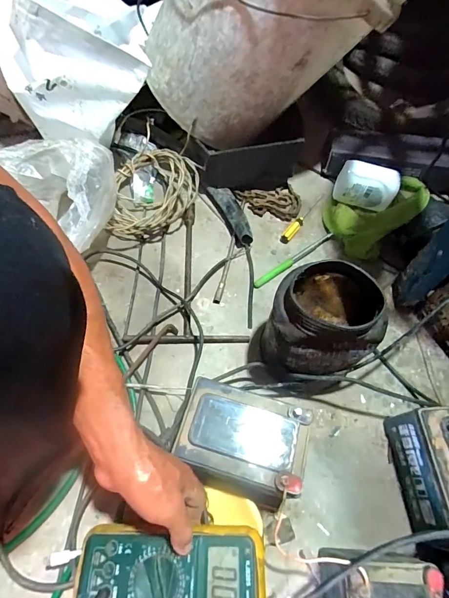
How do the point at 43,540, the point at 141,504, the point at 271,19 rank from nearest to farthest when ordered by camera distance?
the point at 141,504, the point at 43,540, the point at 271,19

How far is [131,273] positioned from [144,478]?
0.384 m

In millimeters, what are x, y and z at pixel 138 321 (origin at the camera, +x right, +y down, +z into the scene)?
(-149, 38, 602)

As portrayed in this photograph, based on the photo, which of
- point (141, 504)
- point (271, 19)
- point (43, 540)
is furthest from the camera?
point (271, 19)

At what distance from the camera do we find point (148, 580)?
1.130ft

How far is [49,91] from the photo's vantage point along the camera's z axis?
1.801 feet

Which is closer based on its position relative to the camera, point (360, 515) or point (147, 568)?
point (147, 568)

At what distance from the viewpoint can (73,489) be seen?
0.455m

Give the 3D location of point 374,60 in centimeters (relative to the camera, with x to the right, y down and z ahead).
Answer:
(45.0, -71.4, 104.2)

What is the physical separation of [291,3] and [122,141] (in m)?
0.466

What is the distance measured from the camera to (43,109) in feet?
1.852

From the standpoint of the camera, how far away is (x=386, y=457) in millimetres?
498

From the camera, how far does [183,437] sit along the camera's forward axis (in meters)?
0.403

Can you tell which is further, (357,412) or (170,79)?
(170,79)

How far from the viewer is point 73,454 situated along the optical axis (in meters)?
0.464

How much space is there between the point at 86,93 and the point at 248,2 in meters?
0.282

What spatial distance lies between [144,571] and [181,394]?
8.53 inches

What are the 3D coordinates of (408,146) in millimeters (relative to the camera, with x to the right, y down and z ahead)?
(409, -338, 772)

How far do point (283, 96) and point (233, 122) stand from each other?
0.101 m

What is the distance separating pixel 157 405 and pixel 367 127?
2.634ft

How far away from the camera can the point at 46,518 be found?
1.417ft

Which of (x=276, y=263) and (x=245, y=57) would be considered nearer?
(x=245, y=57)

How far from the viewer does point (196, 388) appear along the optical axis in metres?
0.437
